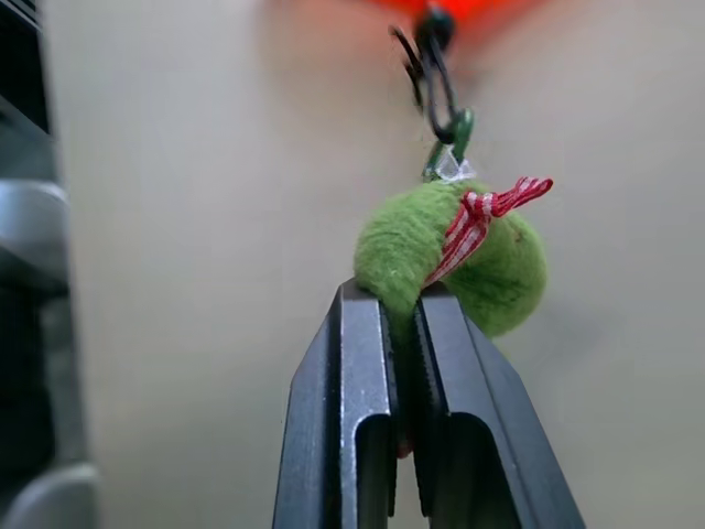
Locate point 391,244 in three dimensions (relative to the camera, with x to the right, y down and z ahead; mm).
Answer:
(9, -4, 83)

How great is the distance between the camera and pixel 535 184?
98 mm

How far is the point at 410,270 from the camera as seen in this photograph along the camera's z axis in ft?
0.26

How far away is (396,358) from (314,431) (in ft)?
0.07

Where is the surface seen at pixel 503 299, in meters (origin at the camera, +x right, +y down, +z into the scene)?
(0.040, 0.009, 0.110)

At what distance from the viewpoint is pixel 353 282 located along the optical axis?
0.08 meters

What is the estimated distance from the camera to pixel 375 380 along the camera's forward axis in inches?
2.47

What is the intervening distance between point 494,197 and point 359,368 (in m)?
0.05

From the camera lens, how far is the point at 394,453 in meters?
0.06

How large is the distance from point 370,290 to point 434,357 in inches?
0.76

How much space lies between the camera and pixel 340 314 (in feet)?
0.24

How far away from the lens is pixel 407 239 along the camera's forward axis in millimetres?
83

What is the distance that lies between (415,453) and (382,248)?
0.04m

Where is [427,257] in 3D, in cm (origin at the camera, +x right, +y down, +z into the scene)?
(1.5, -0.1, 8.2)

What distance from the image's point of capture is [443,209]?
0.293 feet

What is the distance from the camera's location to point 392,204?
3.61 inches

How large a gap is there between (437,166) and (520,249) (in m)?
0.03
